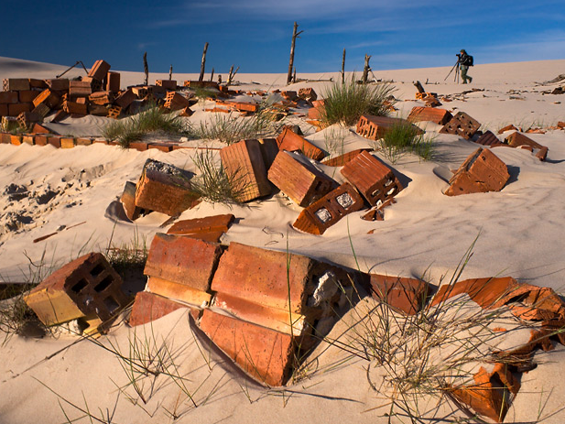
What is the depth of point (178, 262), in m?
2.385
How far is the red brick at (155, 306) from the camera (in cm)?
234.8
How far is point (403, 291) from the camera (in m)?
2.070
